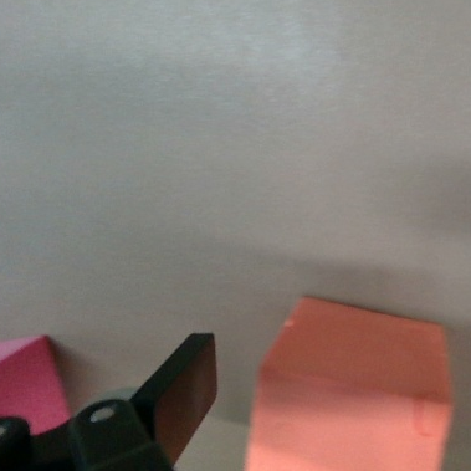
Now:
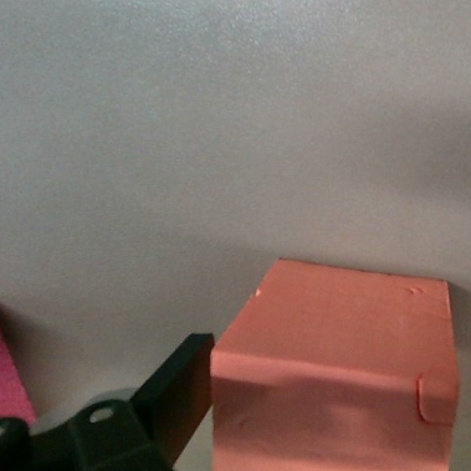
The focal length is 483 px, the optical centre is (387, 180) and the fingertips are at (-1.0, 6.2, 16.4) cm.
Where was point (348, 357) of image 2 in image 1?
[360, 377]
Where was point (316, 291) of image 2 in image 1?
[336, 325]
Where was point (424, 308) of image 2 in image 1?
[425, 344]
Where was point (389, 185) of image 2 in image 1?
[403, 230]
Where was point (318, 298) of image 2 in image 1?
[337, 331]
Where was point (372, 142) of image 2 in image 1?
[389, 191]
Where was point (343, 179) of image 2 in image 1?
[363, 225]
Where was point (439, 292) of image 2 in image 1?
[439, 333]
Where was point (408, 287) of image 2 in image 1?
[412, 327]
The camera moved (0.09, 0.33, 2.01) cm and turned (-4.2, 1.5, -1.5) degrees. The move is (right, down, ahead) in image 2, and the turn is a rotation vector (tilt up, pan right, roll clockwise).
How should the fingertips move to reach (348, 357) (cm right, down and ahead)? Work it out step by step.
Match in image 1: (360, 377)
Lens distortion: too large to triangulate
Depth ≈ 12.1 cm
Right of the camera = (x - centre x) * depth / focal length = (348 - 387) * 12.1 / 483 = -1.0 cm
Down from the camera = (y - centre y) * depth / focal length = (357 - 180) * 12.1 / 483 = 4.4 cm
From the fingertips = (right, down, depth) - fingertips = (-1.0, 4.4, 12.1) - (-1.0, 6.2, 16.4) = (0.0, -1.8, -4.3) cm
Between the fingers? no
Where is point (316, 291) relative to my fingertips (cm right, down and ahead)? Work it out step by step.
Match in image 1: (336, 325)
Lens distortion: small
Corrected for the turn = (336, 325) rotated by (4.2, -1.5, 1.5) degrees = (321, 286)
Shift in x = 321 - 316 = 5 px, too small to triangulate
Depth ≈ 15.4 cm
Right of the camera = (x - centre x) * depth / focal length = (316 - 387) * 15.4 / 483 = -2.3 cm
Down from the camera = (y - centre y) * depth / focal length = (291 - 180) * 15.4 / 483 = 3.5 cm
From the fingertips = (right, down, depth) - fingertips = (-2.3, 3.5, 15.4) - (-1.0, 6.2, 16.4) = (-1.3, -2.7, -1.0) cm
Between the fingers? no
